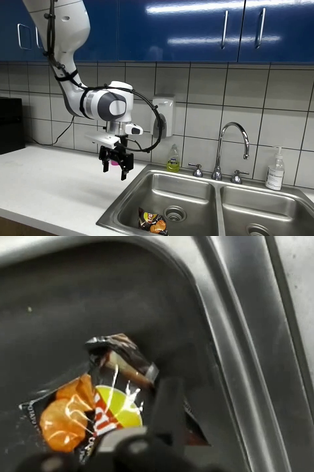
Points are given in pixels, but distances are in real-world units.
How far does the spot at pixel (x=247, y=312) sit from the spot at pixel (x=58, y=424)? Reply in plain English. About 8.3 inches.
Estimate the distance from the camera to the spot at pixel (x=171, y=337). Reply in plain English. Depth: 16.5 inches.
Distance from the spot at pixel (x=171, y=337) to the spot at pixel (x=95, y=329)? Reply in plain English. They're about 2.5 inches apart.
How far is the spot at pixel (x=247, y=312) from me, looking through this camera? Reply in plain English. Roughly 10.9 inches.
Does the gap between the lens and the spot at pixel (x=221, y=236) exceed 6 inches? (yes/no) yes
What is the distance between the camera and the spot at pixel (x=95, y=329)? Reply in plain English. I'd estimate 16.7 inches.
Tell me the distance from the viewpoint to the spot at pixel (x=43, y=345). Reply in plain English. Around 17.0 inches.
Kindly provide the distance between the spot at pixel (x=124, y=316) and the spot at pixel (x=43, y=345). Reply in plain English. That's roughly 2.9 inches.
